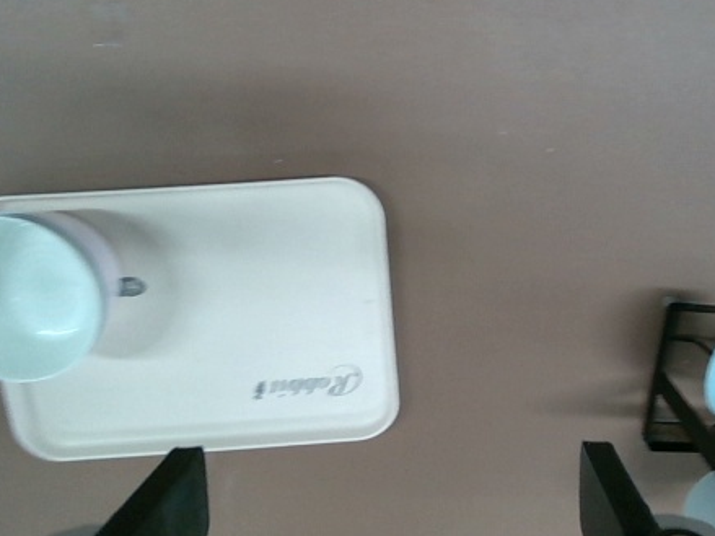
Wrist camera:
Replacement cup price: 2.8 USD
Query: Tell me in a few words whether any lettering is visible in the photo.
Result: Yes, there is lettering.
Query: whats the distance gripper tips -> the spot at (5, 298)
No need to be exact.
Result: Close to 426 mm.
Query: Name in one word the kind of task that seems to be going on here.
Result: Tidying
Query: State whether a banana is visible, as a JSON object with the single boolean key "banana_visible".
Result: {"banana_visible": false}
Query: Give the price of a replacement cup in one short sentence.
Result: A replacement cup costs 2.8 USD.
